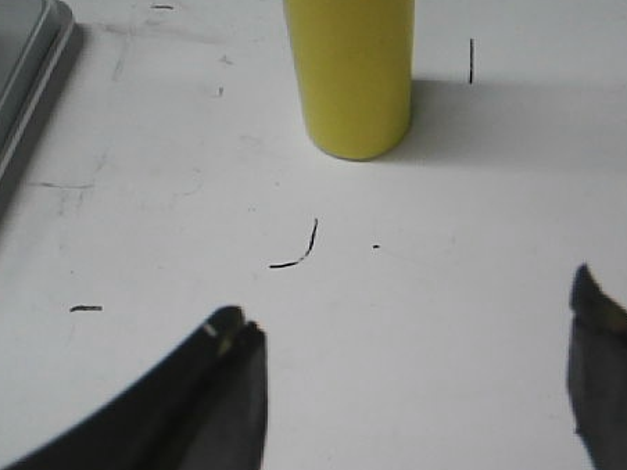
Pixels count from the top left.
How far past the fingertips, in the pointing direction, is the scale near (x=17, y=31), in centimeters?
Estimated 29.4 cm.
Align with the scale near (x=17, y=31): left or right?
For the scale near (x=17, y=31), it's left.
